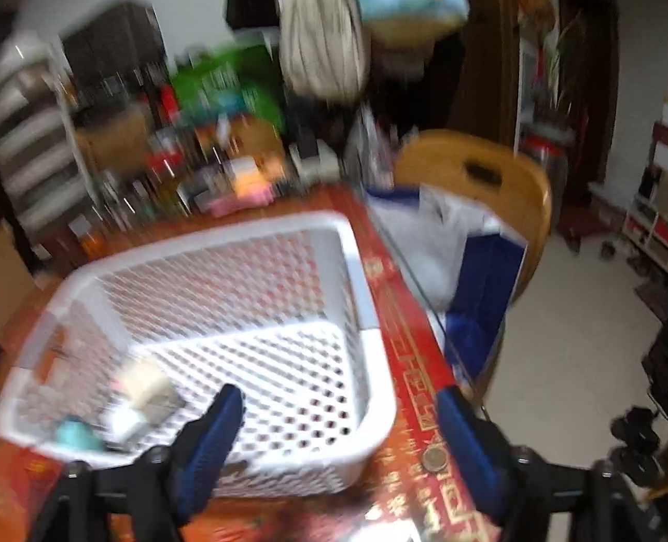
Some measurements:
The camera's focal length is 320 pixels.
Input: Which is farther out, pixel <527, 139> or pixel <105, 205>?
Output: pixel <527, 139>
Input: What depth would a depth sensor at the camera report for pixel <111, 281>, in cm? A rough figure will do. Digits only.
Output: 30
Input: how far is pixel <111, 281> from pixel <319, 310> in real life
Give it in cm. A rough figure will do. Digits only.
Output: 25
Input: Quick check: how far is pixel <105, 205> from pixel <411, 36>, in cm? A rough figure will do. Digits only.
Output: 87
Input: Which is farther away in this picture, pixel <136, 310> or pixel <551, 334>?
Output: pixel <551, 334>
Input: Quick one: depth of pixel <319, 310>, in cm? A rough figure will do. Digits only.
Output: 35
